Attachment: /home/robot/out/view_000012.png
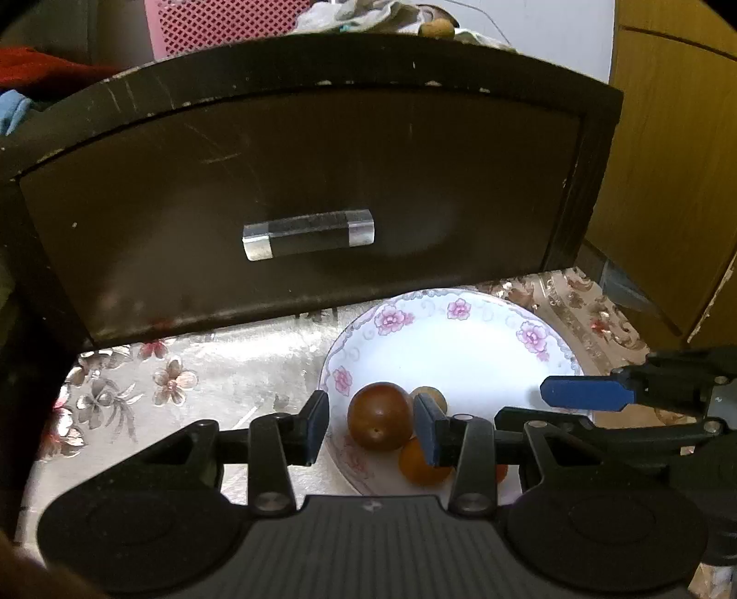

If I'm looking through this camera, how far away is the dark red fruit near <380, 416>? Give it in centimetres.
18.4 centimeters.

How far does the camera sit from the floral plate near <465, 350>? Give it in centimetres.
25.7 centimeters.

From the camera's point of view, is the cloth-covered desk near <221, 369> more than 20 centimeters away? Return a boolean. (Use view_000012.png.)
True

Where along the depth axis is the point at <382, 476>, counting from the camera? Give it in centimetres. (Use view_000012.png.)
18.5 centimeters.

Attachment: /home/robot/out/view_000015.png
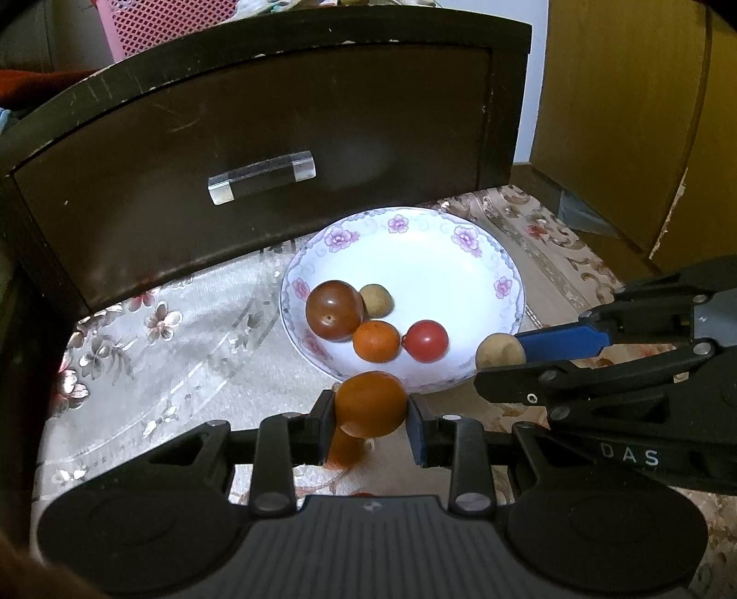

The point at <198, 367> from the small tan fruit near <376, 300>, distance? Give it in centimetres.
15.1 centimeters.

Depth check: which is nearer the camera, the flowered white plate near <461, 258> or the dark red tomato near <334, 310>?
The dark red tomato.

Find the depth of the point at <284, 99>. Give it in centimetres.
22.5 centimeters.

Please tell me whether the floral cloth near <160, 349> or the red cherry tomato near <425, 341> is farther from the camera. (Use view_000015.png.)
The floral cloth.

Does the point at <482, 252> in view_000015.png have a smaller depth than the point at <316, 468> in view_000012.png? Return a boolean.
False

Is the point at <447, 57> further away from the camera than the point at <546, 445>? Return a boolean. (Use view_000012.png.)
True

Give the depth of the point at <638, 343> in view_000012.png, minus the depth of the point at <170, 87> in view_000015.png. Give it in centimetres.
8.2 centimeters.

